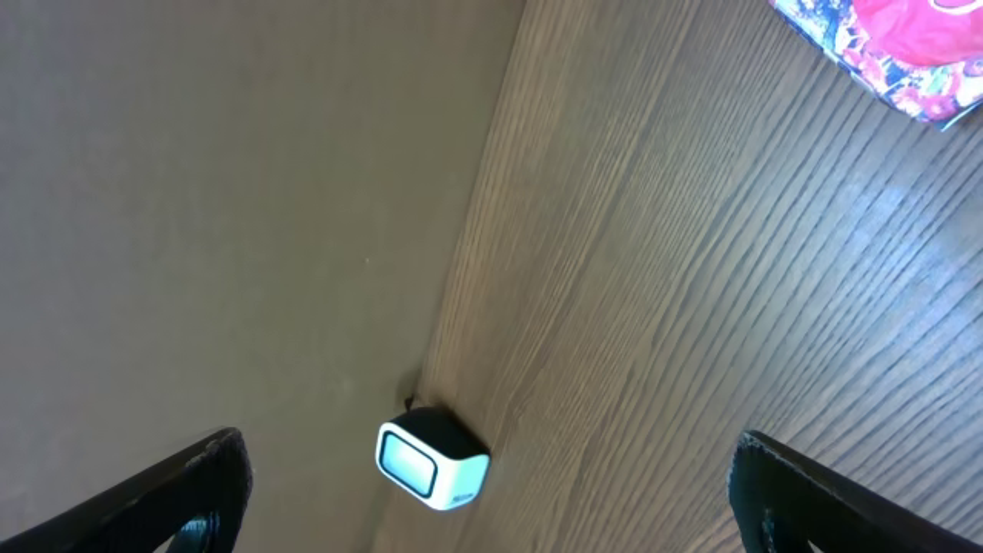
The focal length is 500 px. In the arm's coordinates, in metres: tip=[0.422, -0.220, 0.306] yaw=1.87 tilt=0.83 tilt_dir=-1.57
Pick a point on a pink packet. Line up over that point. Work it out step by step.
Pink packet: pixel (906, 46)
Going straight down, the gripper lands at: (856, 259)
Gap right in the picture ≈ 0.016 m
Gap up in the picture ≈ 0.111 m
Picture right, in the arm's axes = (cos(yaw), sin(yaw)) = (cos(1.87), sin(1.87)) = (-0.295, 0.956)
Picture up, in the arm's axes = (-sin(yaw), cos(yaw)) = (-0.956, -0.295)
Move = gap right × picture right + gap up × picture up = 0.016 × (-0.295, 0.956) + 0.111 × (-0.956, -0.295) = (-0.111, -0.017) m
Target = tip + move = (0.422, -0.220) + (-0.111, -0.017) = (0.311, -0.237) m
Distance to move = √((-0.111)² + (-0.017)²) = 0.112 m
Lined up to begin with (within 0.02 m)? 0.112 ≥ 0.02, so no
